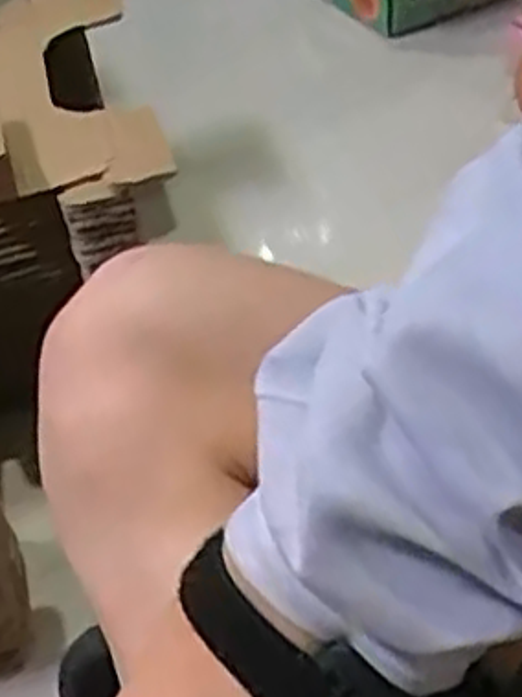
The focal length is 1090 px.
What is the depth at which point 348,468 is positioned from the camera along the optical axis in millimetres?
279

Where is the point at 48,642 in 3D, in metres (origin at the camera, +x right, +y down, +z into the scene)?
(-0.109, 0.149, 0.564)

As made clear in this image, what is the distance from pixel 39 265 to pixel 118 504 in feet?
0.847

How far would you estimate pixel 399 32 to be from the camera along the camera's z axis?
1048 mm

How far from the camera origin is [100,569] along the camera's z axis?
0.386m

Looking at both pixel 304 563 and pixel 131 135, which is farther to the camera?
pixel 131 135

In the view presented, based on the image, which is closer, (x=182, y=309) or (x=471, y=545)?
(x=471, y=545)

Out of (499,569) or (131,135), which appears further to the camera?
(131,135)

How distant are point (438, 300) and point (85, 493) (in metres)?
0.182

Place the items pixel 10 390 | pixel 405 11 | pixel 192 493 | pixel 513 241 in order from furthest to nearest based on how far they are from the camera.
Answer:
pixel 405 11 → pixel 10 390 → pixel 192 493 → pixel 513 241

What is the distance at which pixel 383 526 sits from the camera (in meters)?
0.278

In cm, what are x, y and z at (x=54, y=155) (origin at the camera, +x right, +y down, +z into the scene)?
(-11.5, -10.7, 58.9)

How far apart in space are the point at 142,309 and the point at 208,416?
4.7 cm

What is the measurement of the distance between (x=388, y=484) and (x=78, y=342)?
174mm

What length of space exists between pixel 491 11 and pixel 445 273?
87.1 cm

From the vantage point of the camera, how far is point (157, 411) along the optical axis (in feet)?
1.279

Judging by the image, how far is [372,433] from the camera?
281mm

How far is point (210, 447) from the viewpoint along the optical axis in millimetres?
383

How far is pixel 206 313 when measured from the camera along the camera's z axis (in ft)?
1.281

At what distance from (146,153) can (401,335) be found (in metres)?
0.366

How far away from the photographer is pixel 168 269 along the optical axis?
399mm

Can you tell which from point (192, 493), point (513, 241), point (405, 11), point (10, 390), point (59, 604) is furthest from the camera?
point (405, 11)

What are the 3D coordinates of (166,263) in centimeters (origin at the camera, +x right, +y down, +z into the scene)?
(-3.5, -3.1, 40.1)
